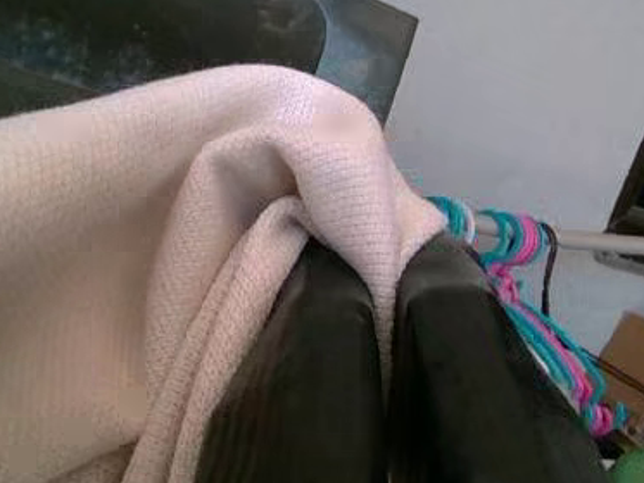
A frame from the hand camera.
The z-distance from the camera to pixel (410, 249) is 8.1 centimeters.
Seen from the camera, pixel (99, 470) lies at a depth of 8.0 centimeters.
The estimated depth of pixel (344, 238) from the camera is 7.8 centimeters.
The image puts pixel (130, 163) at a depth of 8.2 centimeters.
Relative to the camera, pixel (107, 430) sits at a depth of 8.1 centimeters.
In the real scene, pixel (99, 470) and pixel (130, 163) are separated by 3.6 centimeters, point to point.
